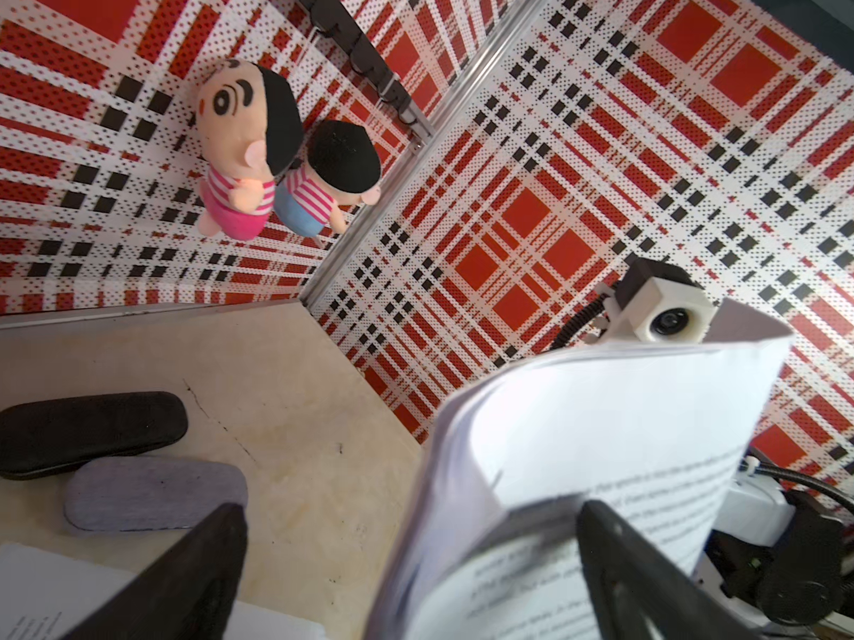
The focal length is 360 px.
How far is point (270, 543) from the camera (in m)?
0.421
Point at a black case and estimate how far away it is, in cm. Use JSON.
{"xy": [49, 436], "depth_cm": 32.0}
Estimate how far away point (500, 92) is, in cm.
72.6
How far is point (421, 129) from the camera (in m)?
0.700
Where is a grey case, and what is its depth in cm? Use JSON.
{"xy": [131, 492], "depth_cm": 33.1}
